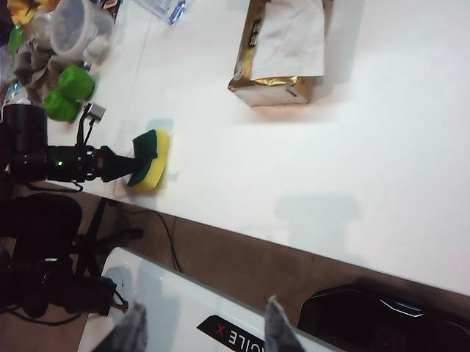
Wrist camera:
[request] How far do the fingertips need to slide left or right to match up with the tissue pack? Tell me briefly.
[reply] For the tissue pack: 5.0 cm right.
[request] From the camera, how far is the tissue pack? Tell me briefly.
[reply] I'd say 39.5 cm.
